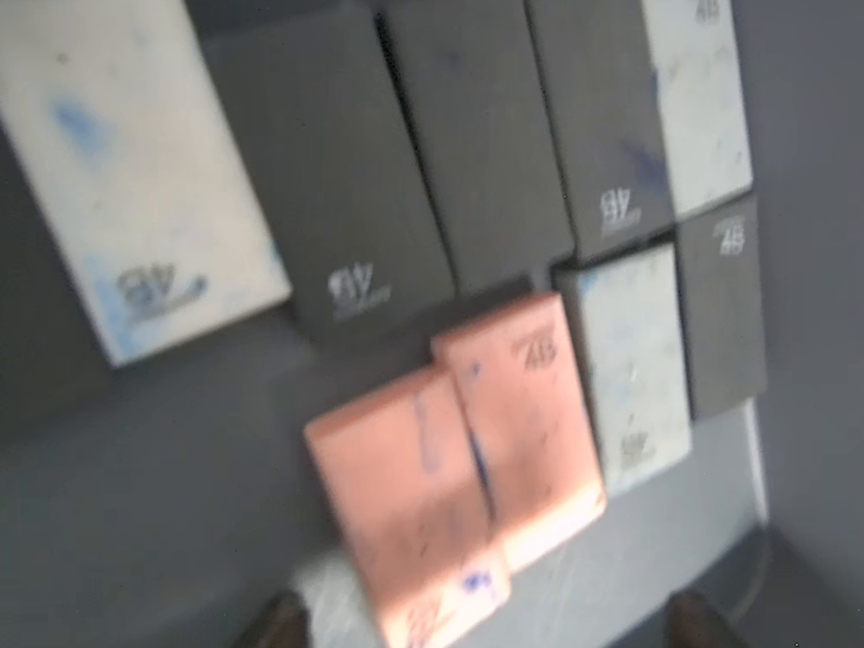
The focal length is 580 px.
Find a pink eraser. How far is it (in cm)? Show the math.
Pixel: (389, 445)
Opposite edges: (372, 392), (465, 632)
Apparent span = sqrt((465 - 372)^2 + (632 - 392)^2) = 257 px
Real span: about 4.5 cm
Depth = focal length * real span / apparent span = 580 * 4.5 / 257 = 10.2 cm
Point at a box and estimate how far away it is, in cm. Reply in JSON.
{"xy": [458, 40], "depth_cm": 9.1}
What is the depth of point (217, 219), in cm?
7.7
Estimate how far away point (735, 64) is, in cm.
11.9
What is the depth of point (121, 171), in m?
0.072
